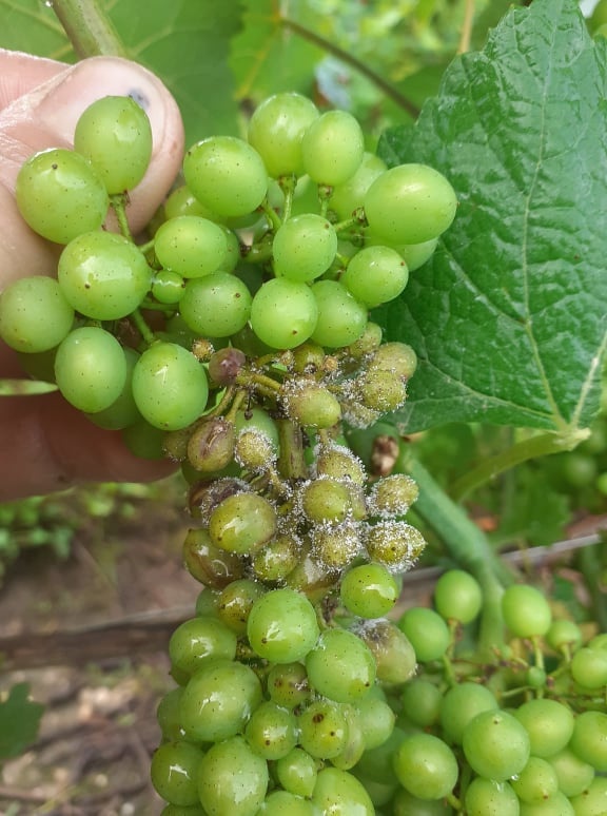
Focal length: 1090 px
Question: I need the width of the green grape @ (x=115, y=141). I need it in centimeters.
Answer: 1.0 cm

